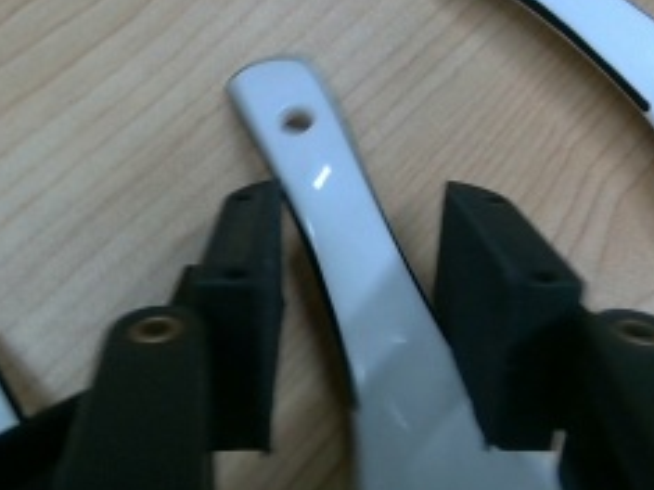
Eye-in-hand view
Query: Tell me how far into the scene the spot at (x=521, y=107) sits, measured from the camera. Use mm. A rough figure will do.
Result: 124 millimeters
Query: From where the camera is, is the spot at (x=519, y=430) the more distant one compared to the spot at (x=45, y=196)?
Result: nope
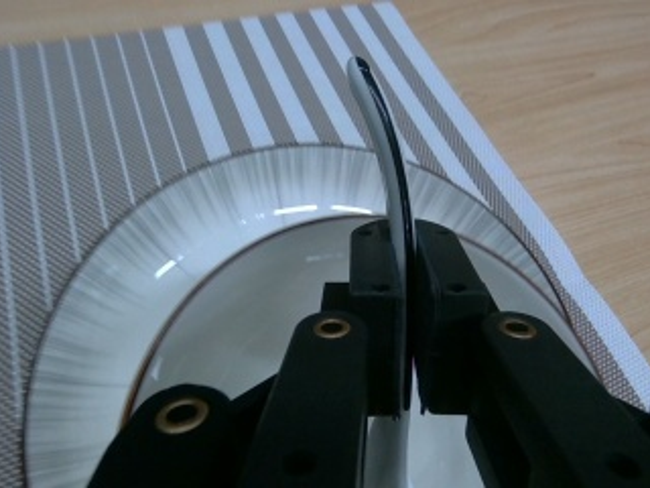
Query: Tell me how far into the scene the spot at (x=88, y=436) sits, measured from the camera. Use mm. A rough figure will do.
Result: 141 millimeters
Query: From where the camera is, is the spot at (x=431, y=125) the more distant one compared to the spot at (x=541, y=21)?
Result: nope
